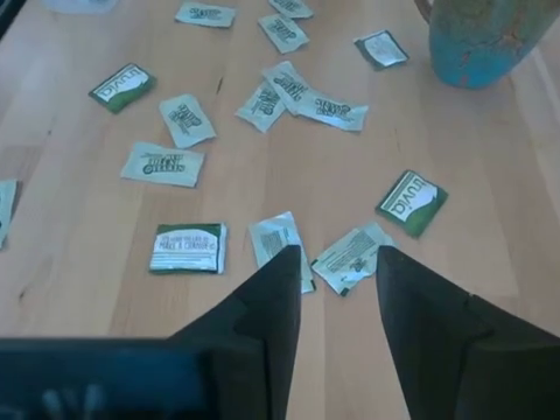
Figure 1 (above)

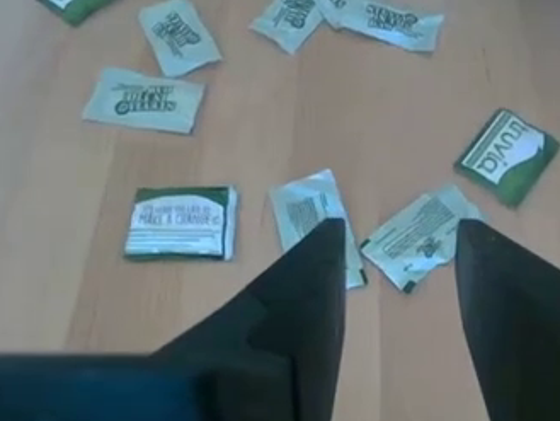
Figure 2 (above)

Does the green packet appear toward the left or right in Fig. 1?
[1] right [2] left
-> [2] left
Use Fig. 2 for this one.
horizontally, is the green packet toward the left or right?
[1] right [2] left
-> [2] left
